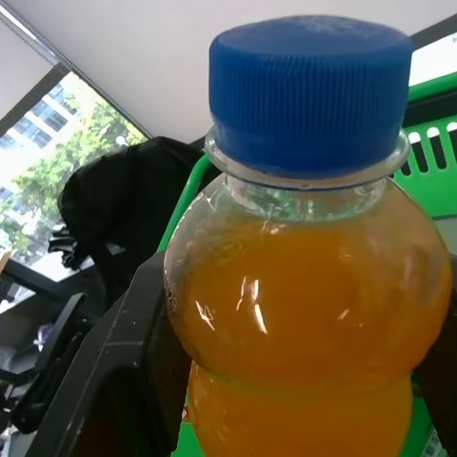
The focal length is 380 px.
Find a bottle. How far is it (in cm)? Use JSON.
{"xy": [359, 308], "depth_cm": 6.2}
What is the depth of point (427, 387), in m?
0.078
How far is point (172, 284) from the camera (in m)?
0.069
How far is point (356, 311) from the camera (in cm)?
6.2
